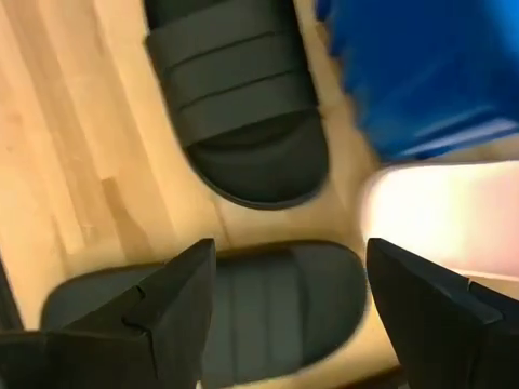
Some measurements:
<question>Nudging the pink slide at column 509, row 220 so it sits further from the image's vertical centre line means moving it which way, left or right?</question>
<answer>Right</answer>
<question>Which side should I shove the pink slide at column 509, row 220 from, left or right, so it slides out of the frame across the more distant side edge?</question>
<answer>Right</answer>
